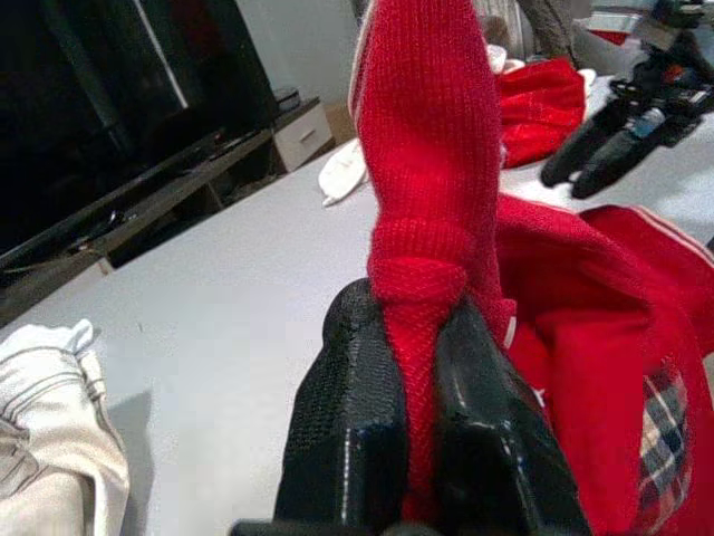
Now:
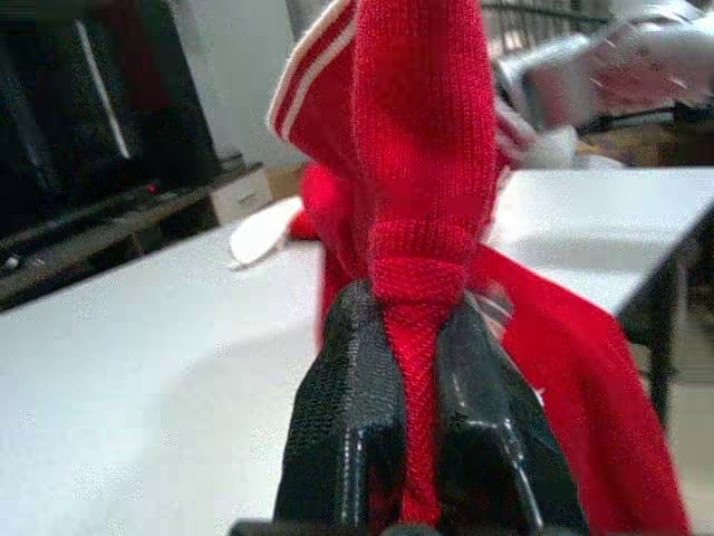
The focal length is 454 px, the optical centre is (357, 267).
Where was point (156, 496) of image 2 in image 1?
hidden
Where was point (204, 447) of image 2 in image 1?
hidden
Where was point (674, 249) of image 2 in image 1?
out of view
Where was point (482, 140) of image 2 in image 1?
on the gripper
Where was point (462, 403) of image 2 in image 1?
on the gripper
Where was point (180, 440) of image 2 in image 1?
hidden
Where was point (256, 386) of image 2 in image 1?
hidden
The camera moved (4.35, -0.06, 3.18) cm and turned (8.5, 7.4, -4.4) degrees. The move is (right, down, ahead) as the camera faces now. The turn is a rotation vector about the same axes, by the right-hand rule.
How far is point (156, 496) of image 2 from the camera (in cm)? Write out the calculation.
Match in image 1: hidden, so can't triangulate
Depth by eye ≈ 27.7 cm
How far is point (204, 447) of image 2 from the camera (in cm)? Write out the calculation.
Match in image 1: hidden, so can't triangulate
Depth by eye ≈ 30.9 cm
